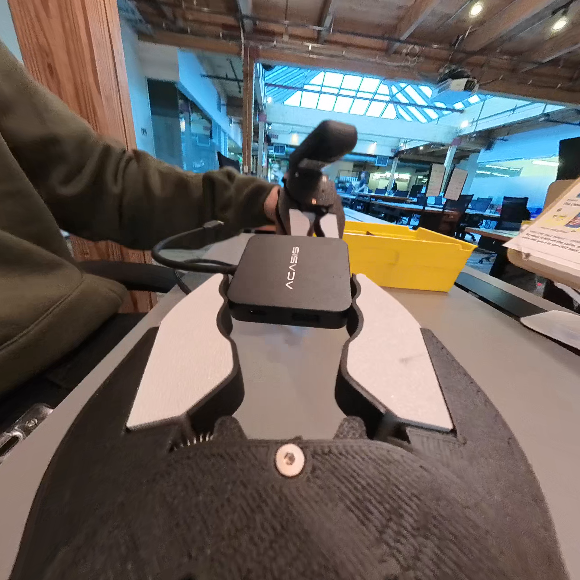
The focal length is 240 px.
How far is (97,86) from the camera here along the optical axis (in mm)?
648

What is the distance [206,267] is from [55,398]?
219 mm

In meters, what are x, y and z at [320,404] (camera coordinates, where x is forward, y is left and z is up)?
(0.214, -0.026, -0.101)

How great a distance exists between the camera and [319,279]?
12.1 cm

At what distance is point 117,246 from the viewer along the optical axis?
2.666 ft

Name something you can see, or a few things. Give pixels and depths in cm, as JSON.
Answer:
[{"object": "dark-green-sleeved forearm", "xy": [131, 194], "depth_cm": 37.0}]

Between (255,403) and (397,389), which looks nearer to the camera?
(397,389)

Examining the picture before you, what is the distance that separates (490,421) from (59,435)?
244 millimetres

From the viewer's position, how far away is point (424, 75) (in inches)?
178.85

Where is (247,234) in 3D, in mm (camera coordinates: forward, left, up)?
(846, 149, 193)

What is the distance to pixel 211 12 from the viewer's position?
146.08 inches

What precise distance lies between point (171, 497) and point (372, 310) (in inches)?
3.24

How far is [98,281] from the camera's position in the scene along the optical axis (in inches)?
12.61

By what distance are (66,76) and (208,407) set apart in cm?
98.6

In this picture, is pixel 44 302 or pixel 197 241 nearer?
pixel 44 302

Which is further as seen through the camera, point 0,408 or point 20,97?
point 20,97

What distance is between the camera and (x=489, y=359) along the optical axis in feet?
0.995

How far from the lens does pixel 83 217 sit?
14.67 inches
